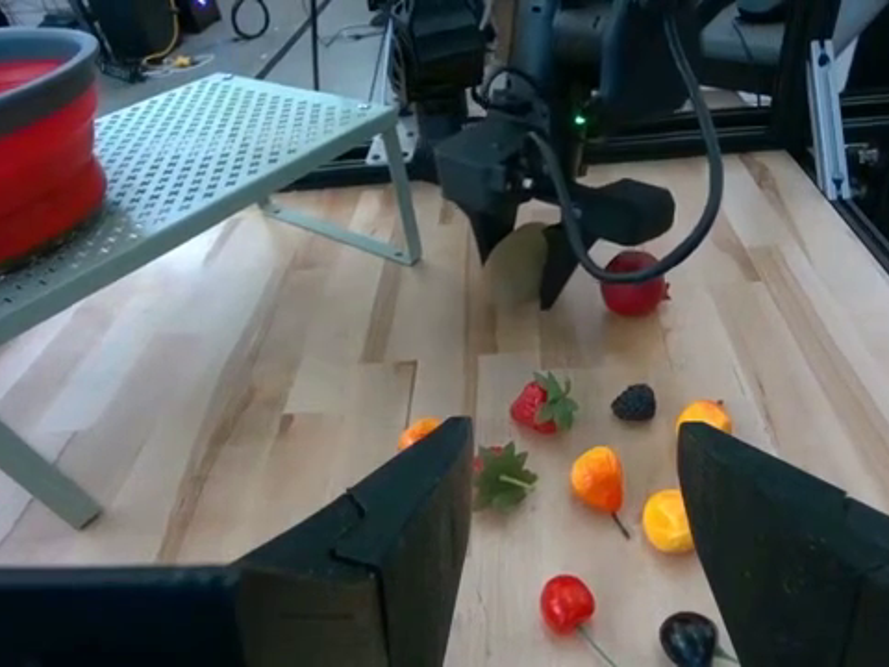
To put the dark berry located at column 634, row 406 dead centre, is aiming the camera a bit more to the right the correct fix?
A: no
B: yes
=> B: yes
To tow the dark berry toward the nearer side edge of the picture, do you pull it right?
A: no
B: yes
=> B: yes
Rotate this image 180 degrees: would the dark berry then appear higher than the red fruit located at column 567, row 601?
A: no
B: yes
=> A: no
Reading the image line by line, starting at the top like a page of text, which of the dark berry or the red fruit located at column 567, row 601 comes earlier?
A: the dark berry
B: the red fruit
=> A: the dark berry
